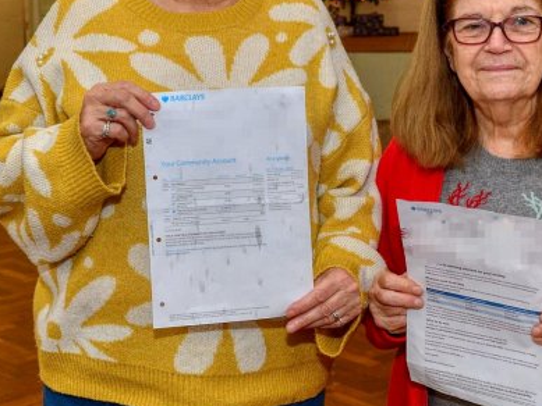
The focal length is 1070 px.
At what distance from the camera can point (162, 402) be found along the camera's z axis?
4.70ft

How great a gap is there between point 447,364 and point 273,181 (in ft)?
1.15

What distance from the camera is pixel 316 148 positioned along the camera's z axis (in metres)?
1.47

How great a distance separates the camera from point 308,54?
1.46m

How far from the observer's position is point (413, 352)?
1.49m

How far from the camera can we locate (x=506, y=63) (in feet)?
4.87

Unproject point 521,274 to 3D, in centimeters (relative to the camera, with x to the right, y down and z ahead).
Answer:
(32, 9, 135)

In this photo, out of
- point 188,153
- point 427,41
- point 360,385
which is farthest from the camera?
point 360,385

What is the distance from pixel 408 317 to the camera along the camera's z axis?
1.48 metres

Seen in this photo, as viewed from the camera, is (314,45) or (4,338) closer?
(314,45)

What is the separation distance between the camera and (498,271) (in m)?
1.36

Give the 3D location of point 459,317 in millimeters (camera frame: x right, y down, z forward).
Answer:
(250, 152, 1424)

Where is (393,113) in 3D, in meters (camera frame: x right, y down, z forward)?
(0.19, -0.14, 1.65)

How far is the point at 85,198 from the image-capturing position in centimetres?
134

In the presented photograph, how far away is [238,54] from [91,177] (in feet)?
0.86

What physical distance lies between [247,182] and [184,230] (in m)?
0.10

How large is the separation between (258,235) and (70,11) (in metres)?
0.40

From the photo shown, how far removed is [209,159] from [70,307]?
287 mm

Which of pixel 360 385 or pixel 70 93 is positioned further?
pixel 360 385

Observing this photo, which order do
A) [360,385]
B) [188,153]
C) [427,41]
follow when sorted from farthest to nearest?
[360,385]
[427,41]
[188,153]

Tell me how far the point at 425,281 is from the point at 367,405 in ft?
7.34

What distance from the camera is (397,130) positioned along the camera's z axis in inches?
63.0

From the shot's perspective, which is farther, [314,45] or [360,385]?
[360,385]
